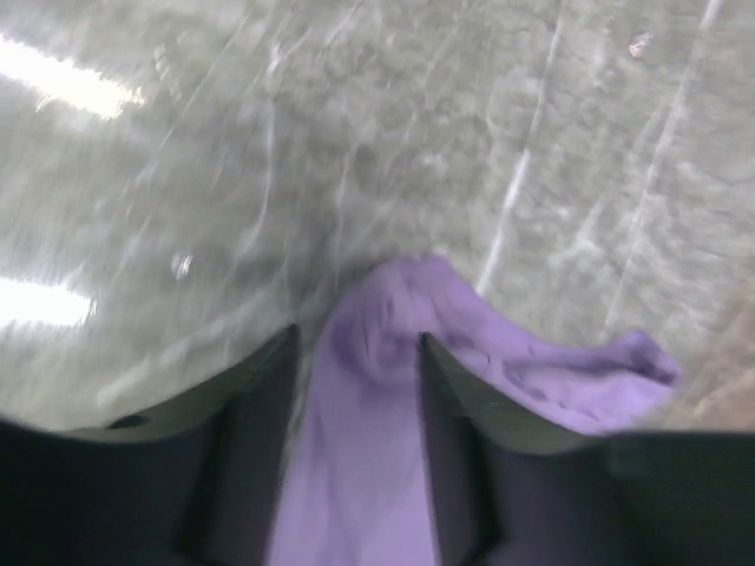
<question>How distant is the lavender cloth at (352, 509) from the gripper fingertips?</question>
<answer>Close to 15.4 cm.</answer>
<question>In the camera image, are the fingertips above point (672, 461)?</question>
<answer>Yes.</answer>
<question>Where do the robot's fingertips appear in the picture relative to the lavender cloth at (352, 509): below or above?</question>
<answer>In the picture, the robot's fingertips are above the lavender cloth at (352, 509).</answer>
